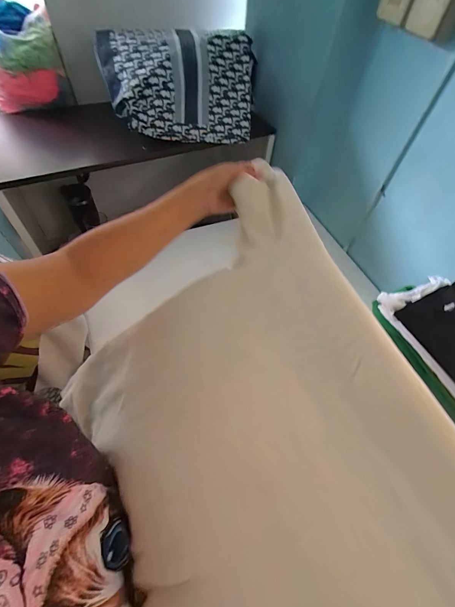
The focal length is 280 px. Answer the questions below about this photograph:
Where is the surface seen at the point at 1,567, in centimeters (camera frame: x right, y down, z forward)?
(-15.4, 17.9, 18.9)

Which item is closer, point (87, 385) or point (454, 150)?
point (87, 385)

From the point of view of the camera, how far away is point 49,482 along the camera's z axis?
23.6 cm

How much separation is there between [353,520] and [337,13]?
94.4cm

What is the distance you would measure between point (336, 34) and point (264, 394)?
0.846 meters

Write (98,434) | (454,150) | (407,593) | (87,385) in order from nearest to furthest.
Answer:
(407,593), (98,434), (87,385), (454,150)

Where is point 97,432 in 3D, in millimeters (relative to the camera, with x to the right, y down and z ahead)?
(-179, 177, 384)

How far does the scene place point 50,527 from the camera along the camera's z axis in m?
0.232

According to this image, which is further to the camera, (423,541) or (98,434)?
(98,434)

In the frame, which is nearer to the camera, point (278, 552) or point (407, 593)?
point (407, 593)

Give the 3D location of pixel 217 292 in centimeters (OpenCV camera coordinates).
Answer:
(-1.3, -1.5, 38.6)

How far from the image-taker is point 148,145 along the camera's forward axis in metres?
0.765

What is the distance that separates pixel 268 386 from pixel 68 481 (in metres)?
0.216

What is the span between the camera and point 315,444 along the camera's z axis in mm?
298

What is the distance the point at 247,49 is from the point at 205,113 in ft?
0.631

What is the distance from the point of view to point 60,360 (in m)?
0.602

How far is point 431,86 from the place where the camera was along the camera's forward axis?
0.549 metres

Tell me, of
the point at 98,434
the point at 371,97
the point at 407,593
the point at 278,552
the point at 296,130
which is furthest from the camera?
the point at 296,130

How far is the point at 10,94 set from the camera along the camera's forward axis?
77.3 centimetres

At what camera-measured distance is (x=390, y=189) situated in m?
0.704

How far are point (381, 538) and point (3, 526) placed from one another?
0.996 feet

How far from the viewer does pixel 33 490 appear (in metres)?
0.224

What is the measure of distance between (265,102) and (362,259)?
22.71 inches
